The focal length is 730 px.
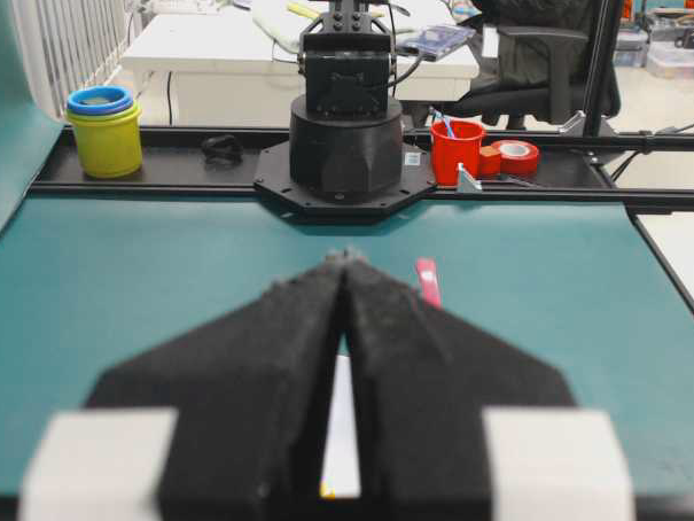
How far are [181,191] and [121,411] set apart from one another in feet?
2.531

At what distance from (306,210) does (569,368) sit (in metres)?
0.314

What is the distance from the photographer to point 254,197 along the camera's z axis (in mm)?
811

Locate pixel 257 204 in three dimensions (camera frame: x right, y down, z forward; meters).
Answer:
(-0.098, -0.061, 0.798)

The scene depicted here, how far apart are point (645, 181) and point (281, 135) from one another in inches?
18.64

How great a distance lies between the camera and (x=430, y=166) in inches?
34.38

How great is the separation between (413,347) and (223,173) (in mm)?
812

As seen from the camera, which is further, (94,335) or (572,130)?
(572,130)

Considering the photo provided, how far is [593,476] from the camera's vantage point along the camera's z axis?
0.057 metres

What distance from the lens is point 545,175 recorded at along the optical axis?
35.45 inches

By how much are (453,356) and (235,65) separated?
1.458 meters

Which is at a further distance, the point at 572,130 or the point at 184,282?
the point at 572,130

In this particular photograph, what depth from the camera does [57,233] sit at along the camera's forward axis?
2.416 feet

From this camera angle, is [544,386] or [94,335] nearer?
[544,386]

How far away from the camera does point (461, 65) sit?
144.2 centimetres

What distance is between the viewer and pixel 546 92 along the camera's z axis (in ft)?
6.387

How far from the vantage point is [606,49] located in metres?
0.946

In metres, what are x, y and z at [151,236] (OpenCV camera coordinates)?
(-0.197, -0.024, 0.737)

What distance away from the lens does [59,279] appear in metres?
0.669

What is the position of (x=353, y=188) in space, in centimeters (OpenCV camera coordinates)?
(0.7, -7.6, 77.2)

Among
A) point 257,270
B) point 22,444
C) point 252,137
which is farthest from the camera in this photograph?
point 252,137

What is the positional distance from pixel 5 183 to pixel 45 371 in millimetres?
293

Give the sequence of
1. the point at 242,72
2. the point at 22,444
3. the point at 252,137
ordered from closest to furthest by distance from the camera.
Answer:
the point at 22,444
the point at 252,137
the point at 242,72
